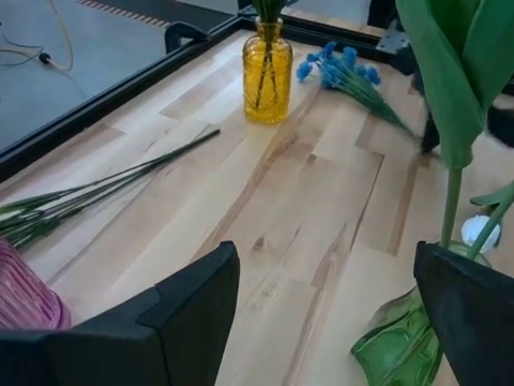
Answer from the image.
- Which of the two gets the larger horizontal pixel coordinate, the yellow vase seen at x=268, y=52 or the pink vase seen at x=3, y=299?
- the yellow vase
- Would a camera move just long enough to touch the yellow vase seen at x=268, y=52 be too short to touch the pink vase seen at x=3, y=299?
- no
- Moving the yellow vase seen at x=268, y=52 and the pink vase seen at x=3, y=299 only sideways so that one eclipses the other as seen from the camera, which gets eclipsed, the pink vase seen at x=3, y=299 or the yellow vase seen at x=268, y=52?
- the yellow vase
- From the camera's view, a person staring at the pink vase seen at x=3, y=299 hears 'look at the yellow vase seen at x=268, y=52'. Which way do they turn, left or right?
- right
